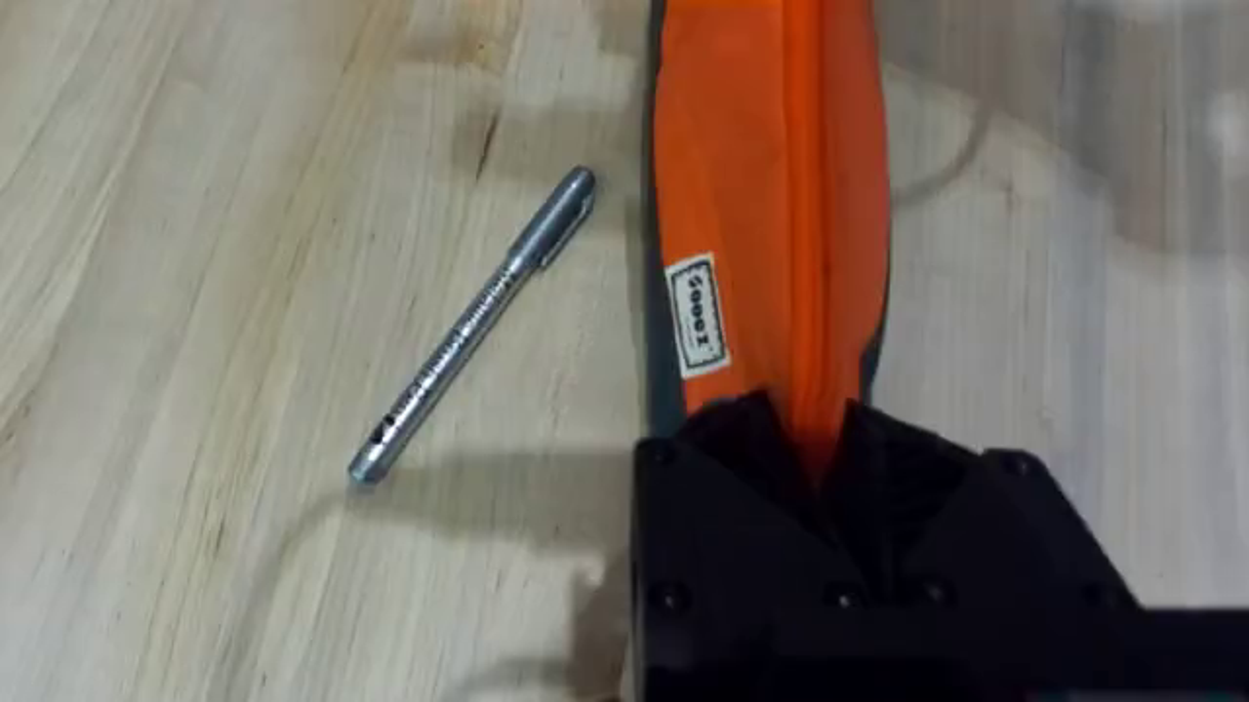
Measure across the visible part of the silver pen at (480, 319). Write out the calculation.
True size ≈ 14.2 cm
Endpoints: (356, 482), (592, 174)
Apparent size = sqrt((592 - 356)^2 + (482 - 174)^2) = 388 px
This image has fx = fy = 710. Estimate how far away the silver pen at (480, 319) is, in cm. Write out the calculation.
Depth = focal length * true size / apparent size = 710 * 14.2 / 388 = 26.0 cm
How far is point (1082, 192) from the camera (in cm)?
28.8
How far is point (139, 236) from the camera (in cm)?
27.4
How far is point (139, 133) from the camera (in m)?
0.285
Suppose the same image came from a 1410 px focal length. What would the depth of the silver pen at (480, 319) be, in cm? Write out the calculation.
Depth = focal length * true size / apparent size = 1410 * 14.2 / 388 = 51.6 cm
